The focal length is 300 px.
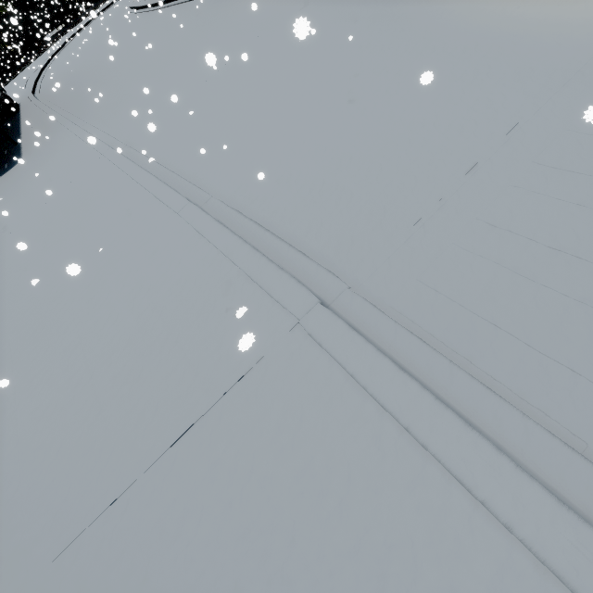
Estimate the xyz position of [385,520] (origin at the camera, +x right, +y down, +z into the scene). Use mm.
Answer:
(666, 1666, 2207)

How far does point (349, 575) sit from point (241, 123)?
8.08 m

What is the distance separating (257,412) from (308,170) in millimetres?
4034

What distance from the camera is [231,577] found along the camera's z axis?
7.81ft

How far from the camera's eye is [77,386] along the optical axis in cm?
413

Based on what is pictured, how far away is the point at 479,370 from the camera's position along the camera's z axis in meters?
2.71

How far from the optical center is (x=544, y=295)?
111 inches

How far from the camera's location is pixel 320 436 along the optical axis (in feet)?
8.75

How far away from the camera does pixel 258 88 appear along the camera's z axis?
7.79 meters

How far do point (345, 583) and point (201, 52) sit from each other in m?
15.6

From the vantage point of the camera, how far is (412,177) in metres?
4.19

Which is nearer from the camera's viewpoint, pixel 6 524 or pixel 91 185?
pixel 6 524

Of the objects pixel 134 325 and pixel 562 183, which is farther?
pixel 134 325

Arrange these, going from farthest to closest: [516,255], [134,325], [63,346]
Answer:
[63,346] > [134,325] > [516,255]

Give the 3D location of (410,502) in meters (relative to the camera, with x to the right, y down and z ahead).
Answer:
(0.85, 1.53, 2.20)

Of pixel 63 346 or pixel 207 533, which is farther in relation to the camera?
pixel 63 346

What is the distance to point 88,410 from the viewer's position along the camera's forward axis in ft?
12.6

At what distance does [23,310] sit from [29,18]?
61.4 meters

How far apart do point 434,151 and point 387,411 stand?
12.3 ft

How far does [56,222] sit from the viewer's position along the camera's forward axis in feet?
24.5

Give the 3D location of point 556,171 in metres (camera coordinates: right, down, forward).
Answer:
(3.02, -1.45, 3.44)

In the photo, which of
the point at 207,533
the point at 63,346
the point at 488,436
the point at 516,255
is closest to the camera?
the point at 488,436

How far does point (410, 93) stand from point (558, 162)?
113 inches
